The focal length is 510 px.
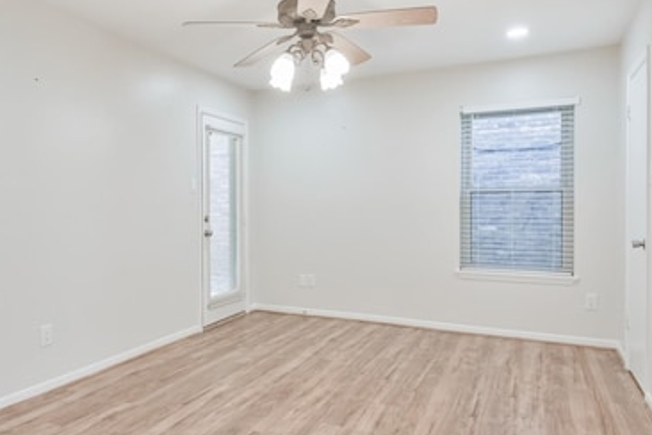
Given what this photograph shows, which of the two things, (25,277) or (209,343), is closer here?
(25,277)

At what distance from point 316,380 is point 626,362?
2.29m

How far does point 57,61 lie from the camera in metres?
3.22

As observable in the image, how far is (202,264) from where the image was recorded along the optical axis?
4.79 meters

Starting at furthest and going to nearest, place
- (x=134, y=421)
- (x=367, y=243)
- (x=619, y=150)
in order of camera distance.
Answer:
(x=367, y=243) > (x=619, y=150) > (x=134, y=421)

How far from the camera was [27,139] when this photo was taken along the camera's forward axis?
302cm

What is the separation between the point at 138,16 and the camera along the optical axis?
3.34 metres

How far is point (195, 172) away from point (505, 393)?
10.1 feet

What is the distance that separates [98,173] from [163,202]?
2.49ft

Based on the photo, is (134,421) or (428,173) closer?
(134,421)

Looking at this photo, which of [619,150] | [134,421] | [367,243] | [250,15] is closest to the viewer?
[134,421]

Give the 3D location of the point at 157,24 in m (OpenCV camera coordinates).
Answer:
(-1.21, -1.38, 3.48)

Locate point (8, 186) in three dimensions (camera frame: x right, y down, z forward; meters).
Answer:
(-1.94, -0.19, 2.90)

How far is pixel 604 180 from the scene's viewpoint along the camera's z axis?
4.50m

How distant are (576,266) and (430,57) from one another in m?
2.19

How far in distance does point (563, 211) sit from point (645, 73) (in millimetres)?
1679

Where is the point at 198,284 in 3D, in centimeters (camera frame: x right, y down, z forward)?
(-122, 63, 474)

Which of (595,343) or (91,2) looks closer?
(91,2)

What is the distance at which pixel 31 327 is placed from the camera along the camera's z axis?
3.08 metres

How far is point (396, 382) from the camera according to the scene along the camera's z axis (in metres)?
3.58

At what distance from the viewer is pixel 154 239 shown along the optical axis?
415 cm

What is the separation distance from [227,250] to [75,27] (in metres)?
2.67

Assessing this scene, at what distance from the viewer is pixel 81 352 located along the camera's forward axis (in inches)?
136
